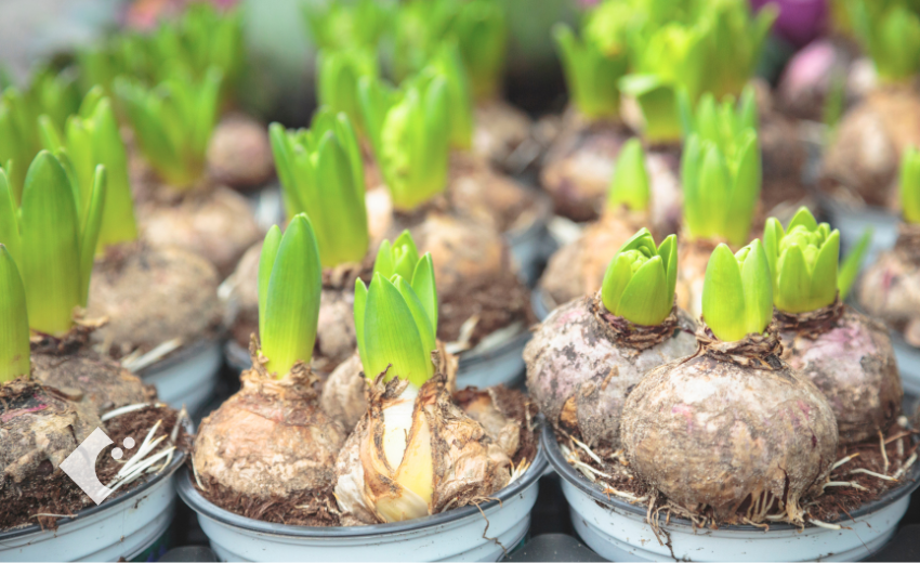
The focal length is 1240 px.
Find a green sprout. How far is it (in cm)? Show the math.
Pixel: (93, 152)
Edge pixels: (80, 106), (123, 240)
Size in pixels = √((123 − 80)² + (240 − 106)²) = 141 px
Physical size ≈ 5.5 cm
Depth = focal length × physical size / size in pixels = 1240 × 5.5 / 141 = 48.4 cm
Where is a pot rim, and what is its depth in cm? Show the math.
Pixel: (352, 532)
Edge pixels: (193, 509), (534, 483)
Size in pixels = √((534 − 193)² + (509 − 483)²) = 342 px
Physical size ≈ 10.5 cm
Depth = focal length × physical size / size in pixels = 1240 × 10.5 / 342 = 38.1 cm
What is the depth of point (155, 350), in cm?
48.8
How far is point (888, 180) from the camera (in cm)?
58.3
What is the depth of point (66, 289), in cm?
42.4
